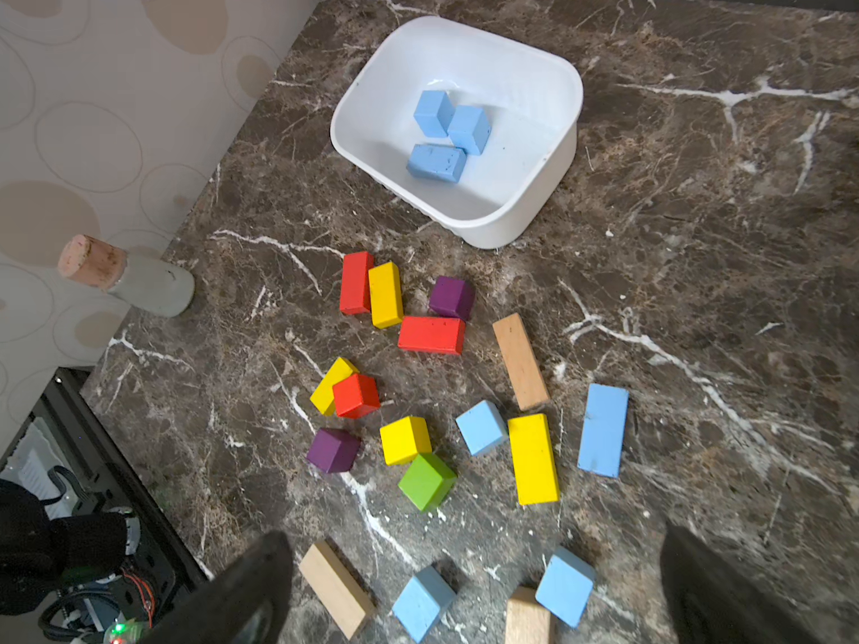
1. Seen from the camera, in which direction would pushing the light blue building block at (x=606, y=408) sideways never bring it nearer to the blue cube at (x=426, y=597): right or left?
right
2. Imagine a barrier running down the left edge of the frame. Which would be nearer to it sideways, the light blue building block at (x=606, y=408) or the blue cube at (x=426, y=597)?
the blue cube
